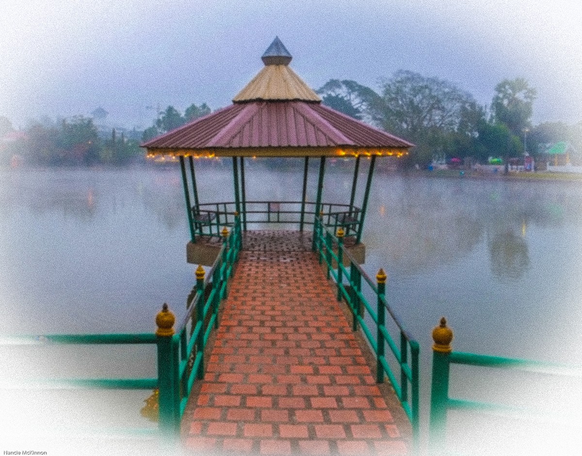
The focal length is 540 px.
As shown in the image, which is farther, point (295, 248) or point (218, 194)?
point (218, 194)

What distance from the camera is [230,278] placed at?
970 centimetres

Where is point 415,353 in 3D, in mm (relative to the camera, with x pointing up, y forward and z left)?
(-908, 3918, -902)

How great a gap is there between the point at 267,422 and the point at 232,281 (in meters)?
5.15

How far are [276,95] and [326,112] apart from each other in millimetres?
1274

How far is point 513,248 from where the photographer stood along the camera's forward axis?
27.0 meters

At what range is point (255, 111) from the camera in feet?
40.2

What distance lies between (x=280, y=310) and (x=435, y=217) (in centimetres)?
3141

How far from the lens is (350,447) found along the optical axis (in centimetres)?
409

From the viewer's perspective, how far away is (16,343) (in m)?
3.22

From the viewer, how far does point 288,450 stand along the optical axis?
13.3 feet

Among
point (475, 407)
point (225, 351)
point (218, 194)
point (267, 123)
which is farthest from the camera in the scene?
point (218, 194)

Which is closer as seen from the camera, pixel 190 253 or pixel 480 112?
pixel 190 253

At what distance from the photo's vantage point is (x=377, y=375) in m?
5.22

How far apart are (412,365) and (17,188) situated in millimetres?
64367

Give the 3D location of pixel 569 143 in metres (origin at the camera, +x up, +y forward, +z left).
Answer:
(11.18, 71.19, -36.72)

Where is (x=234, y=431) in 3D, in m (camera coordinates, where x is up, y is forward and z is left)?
(-1.61, 4.29, 0.44)

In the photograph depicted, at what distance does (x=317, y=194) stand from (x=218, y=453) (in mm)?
9780

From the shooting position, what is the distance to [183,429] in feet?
14.0

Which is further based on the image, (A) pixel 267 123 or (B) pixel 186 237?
(B) pixel 186 237

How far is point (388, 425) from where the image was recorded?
440cm

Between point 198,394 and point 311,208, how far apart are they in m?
38.1

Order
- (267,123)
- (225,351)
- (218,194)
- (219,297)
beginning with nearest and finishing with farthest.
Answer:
1. (225,351)
2. (219,297)
3. (267,123)
4. (218,194)
